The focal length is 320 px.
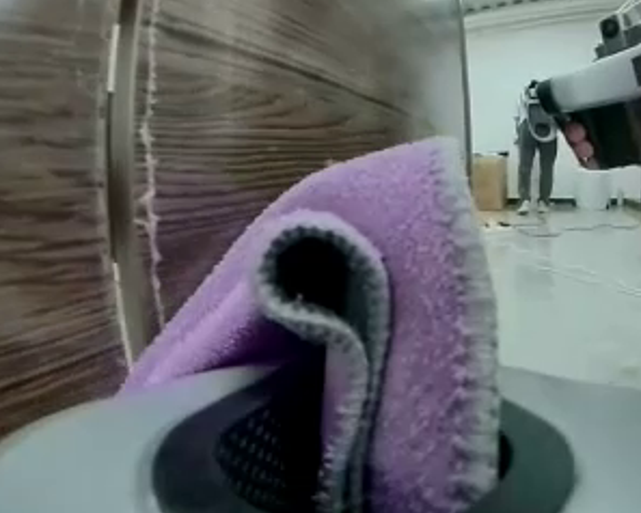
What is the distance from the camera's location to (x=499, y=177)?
3570 mm

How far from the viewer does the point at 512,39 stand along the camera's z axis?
11.017 ft

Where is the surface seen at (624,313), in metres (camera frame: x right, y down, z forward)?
(0.925, 0.227, 0.790)

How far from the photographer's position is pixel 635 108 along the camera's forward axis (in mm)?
161

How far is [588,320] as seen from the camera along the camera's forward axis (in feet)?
2.681

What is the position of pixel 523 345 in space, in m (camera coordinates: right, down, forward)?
(0.523, 0.256, 0.780)

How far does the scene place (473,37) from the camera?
365.3 cm

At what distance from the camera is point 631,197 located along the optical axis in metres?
3.033

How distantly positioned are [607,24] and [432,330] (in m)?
0.307

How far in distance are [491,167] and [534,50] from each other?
5.865 feet

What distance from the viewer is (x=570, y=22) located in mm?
2832

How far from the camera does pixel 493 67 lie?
3.615m

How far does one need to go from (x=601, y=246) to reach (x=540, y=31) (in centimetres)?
354.7

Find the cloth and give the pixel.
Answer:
(398, 335)
